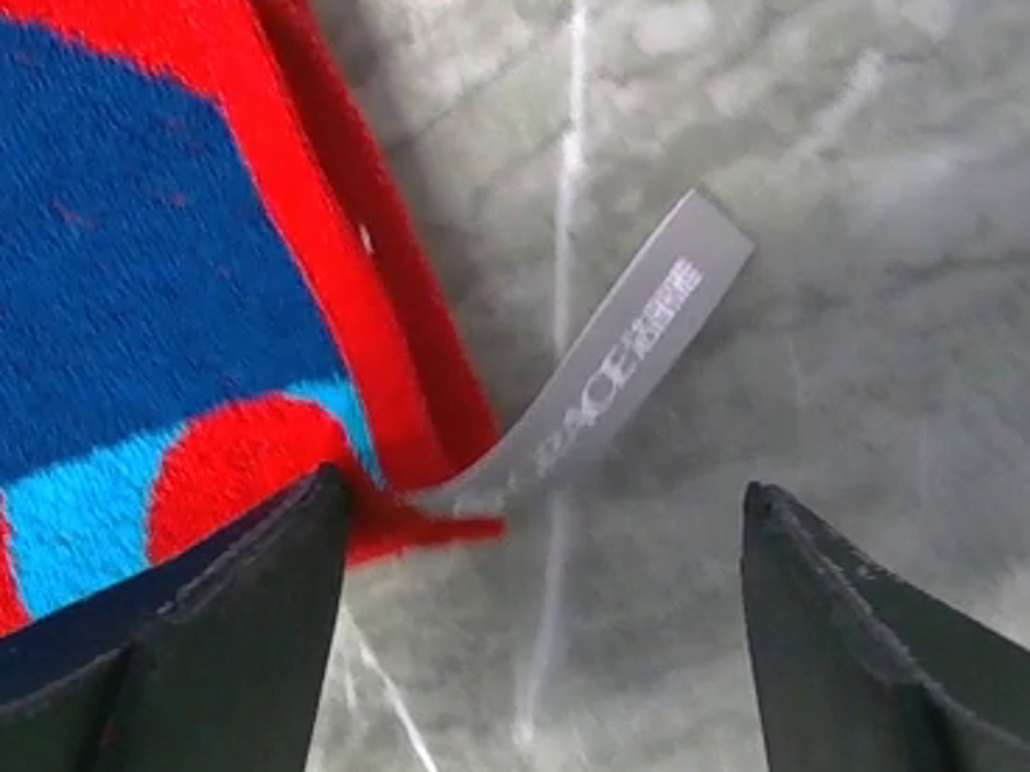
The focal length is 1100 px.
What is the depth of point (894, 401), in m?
0.157
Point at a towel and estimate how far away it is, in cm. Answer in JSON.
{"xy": [62, 267], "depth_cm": 14.7}
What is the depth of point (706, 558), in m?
0.168
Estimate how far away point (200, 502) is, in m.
0.159
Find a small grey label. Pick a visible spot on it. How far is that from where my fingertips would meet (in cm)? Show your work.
Where the fingertips would meet: at (540, 503), depth ≈ 14.9 cm
Small grey label: at (684, 269), depth ≈ 15.3 cm
Ahead = object depth - fingertip depth = 15.3 - 14.9 = 0.4 cm
Right of the fingertips ≈ 2.0 cm
Down from the fingertips ≈ -3.2 cm
Distance = sqrt(ahead^2 + right^2 + down^2) = sqrt(0.4^2 + 2.0^2 + (-3.2)^2) = 3.8 cm
